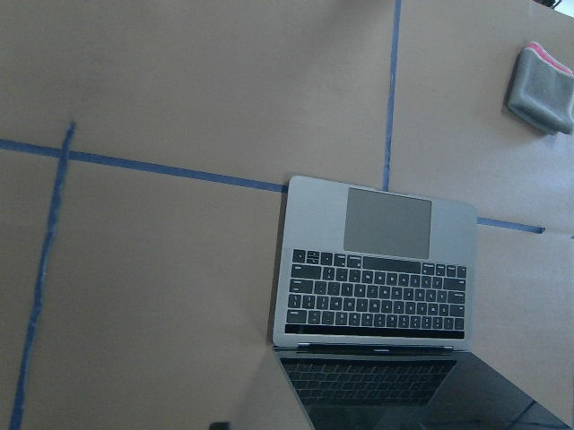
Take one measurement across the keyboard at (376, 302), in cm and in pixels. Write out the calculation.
True size ~ 10.4 cm
Edge pixels: (374, 335), (379, 257)
Size in the image = sqrt((379 - 374)**2 + (335 - 257)**2) = 78 px
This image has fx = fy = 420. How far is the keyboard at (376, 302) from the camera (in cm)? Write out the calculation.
Depth = focal length * true size / size in the image = 420 * 10.4 / 78 = 56.0 cm
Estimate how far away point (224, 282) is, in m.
0.49
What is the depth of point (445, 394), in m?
0.47
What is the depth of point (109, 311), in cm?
44.8
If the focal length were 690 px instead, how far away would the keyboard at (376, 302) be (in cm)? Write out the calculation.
Depth = focal length * true size / size in the image = 690 * 10.4 / 78 = 92.0 cm
